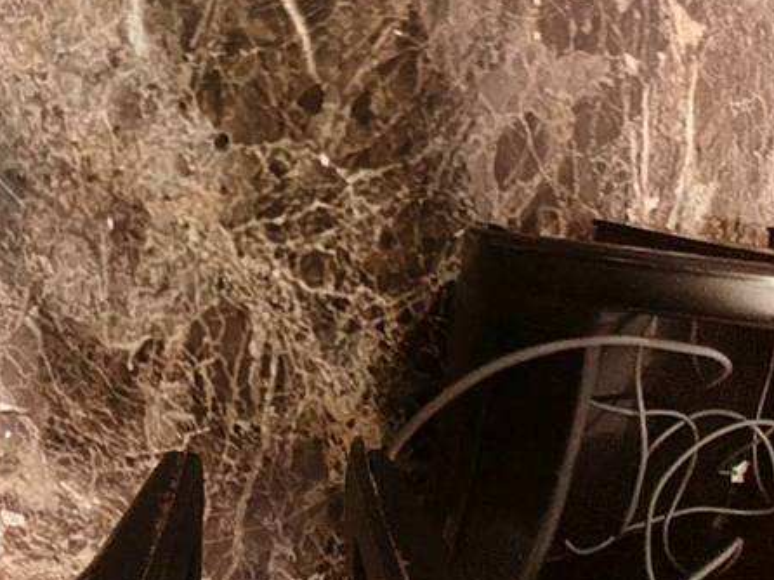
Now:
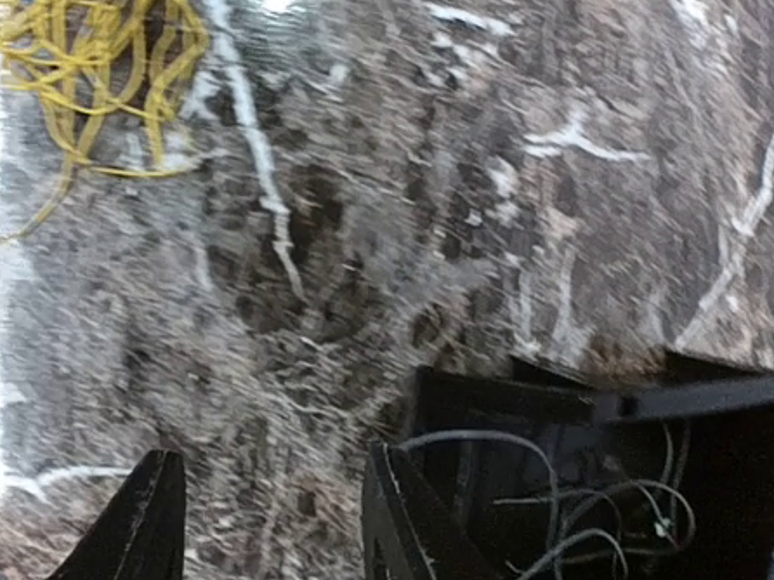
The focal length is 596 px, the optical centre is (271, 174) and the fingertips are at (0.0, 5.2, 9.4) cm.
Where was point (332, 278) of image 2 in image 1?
[370, 49]
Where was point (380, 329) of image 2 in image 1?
[448, 147]
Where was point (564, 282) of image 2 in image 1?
[689, 112]
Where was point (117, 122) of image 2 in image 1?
out of view
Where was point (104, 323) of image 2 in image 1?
out of view
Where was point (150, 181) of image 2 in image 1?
out of view
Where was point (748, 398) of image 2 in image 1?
out of view
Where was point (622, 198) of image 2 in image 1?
[744, 13]
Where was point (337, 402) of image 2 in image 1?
[371, 277]
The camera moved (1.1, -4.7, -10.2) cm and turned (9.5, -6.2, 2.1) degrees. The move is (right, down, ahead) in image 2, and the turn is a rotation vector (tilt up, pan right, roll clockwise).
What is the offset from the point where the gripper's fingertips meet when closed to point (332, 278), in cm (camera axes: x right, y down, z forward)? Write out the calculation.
In image 1: (370, 49)
Lens distortion: small
Corrected for the turn = (370, 49) rotated by (-9.5, 6.2, -2.1) degrees = (432, 143)
Parallax in y = 143 - 278 = -135 px
Pixels from centre = 143 - 174 = -31 px
Depth = (focal length * move down - pixels from centre * move ahead) / parallax = (596 * (-4.7) - (-31) * (-10.2)) / (-135) = (-2801.2 - 316.2) / (-135) = -3117.4 / (-135) = 23.1 cm
Right of the camera = (x - centre x) * depth / focal length = (332 - 271) * 23.1 / 596 = 2.4 cm
Down from the camera = (y - centre y) * depth / focal length = (278 - 174) * 23.1 / 596 = 4.0 cm
Offset = (right, down, depth) - fingertips = (2.4, 4.0, 23.1) - (0.0, 5.2, 9.4) = (2.4, -1.2, 13.7) cm
Between the fingers? no
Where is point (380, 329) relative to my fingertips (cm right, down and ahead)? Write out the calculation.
In image 1: (448, 147)
Lens distortion: small
Corrected for the turn = (448, 147) rotated by (-9.5, 6.2, -2.1) degrees = (523, 239)
Parallax in x = 523 - 380 = 143 px
Pixels from centre = 523 - 271 = 252 px
Depth = (focal length * move right - pixels from centre * move ahead) / parallax = (596 * 1.1 - 252 * (-10.2)) / 143 = (655.6 - (-2570.4)) / 143 = 3226 / 143 = 22.6 cm
Right of the camera ~ 4.3 cm
Down from the camera ~ 6.0 cm
Offset = (right, down, depth) - fingertips = (4.3, 6.0, 22.6) - (0.0, 5.2, 9.4) = (4.3, 0.8, 13.2) cm
Between the fingers? no
